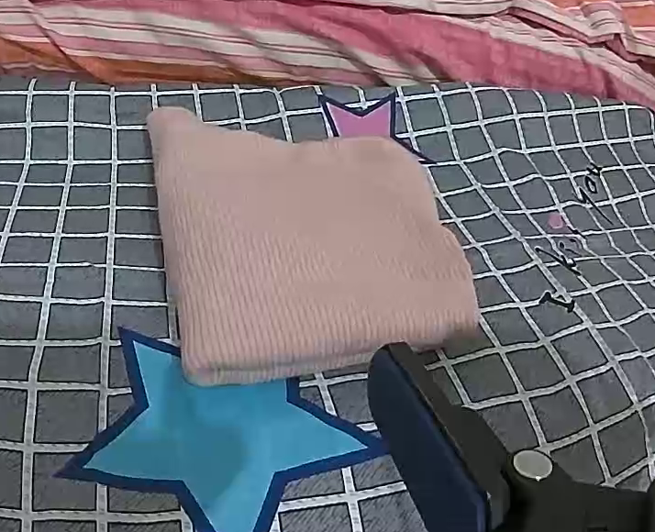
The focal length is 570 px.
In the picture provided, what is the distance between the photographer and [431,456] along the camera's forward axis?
95 mm

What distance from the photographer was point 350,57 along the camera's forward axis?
575 millimetres

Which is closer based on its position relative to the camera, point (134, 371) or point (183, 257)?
point (134, 371)

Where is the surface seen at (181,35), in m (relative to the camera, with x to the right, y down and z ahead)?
(-0.142, -0.234, 0.525)

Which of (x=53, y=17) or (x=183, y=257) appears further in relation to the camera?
(x=53, y=17)

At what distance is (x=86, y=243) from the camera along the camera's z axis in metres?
0.399

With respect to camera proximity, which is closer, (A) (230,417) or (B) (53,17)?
(A) (230,417)

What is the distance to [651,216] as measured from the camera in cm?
56.3

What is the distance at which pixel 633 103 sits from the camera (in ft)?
2.121

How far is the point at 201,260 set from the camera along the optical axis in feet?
1.136

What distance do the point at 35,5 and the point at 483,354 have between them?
1.757 feet

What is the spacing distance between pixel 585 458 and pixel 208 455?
0.771 ft

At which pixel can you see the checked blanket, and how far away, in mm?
(38,259), 373 mm

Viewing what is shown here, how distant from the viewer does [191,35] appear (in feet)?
1.728

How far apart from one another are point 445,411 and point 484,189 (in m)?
0.477

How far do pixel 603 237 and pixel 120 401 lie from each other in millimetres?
465

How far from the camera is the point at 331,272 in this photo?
1.166 ft

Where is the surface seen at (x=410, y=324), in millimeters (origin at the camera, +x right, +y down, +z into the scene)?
(50, 35, 334)
